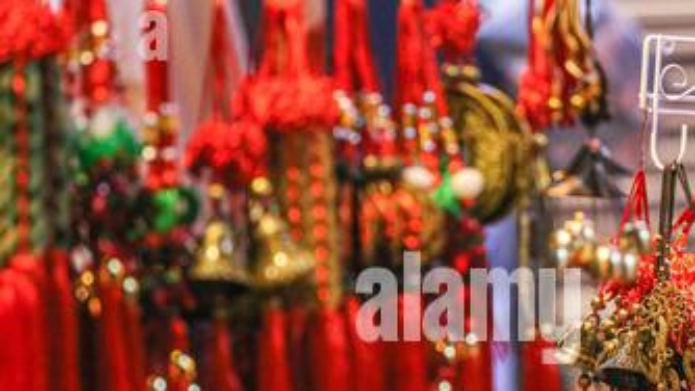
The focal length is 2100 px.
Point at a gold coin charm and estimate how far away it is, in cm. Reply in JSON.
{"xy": [490, 140], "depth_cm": 156.0}
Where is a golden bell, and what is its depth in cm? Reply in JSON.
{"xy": [277, 254], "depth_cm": 148.9}
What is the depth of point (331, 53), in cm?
159.0
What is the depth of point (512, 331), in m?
1.608
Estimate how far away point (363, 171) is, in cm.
152.8
